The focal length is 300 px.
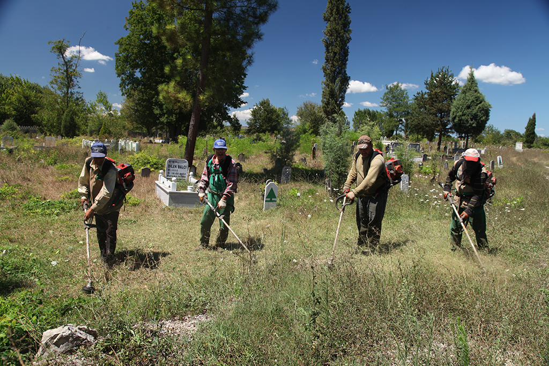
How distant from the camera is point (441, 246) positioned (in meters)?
4.99

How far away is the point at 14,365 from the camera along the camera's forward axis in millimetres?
2006

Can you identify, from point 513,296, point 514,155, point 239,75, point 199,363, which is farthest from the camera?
point 514,155

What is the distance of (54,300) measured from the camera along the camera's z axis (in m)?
2.94

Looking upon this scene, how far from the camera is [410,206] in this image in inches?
310

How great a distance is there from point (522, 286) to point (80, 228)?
280 inches

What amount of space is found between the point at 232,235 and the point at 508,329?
4585 millimetres

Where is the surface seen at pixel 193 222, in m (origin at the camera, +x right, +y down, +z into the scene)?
(-1.95, 0.94, 7.09)

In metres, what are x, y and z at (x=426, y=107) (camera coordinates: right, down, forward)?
(15.59, -7.75, 30.28)

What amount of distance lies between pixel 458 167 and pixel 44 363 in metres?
5.43

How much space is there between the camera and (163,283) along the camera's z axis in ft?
11.0

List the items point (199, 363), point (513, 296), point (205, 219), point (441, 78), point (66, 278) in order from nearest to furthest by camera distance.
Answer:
1. point (199, 363)
2. point (513, 296)
3. point (66, 278)
4. point (205, 219)
5. point (441, 78)

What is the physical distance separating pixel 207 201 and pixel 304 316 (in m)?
2.91

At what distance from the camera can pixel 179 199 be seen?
325 inches

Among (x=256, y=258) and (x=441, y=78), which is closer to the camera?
(x=256, y=258)

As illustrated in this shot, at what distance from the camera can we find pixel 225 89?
11930mm

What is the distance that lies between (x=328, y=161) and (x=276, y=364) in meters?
7.51

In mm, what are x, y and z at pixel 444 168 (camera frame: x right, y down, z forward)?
(9266, -790, 16125)

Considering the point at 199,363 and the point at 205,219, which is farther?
the point at 205,219

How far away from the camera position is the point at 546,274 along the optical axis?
3.63 m

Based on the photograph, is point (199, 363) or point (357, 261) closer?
point (199, 363)

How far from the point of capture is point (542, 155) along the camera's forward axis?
26562 mm

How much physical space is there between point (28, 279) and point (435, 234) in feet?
21.2
